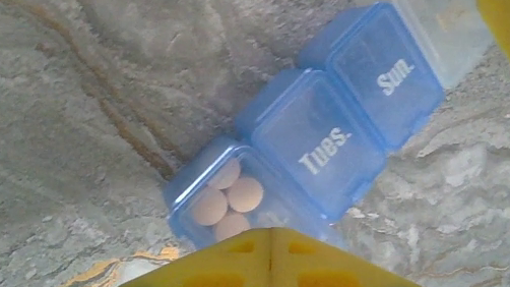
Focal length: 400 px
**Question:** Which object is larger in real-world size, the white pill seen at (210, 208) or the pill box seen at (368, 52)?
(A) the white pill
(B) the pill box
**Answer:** (B)

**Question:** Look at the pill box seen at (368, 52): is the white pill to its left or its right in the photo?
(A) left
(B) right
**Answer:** (A)

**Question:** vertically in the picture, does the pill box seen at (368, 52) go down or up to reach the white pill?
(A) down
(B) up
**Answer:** (A)

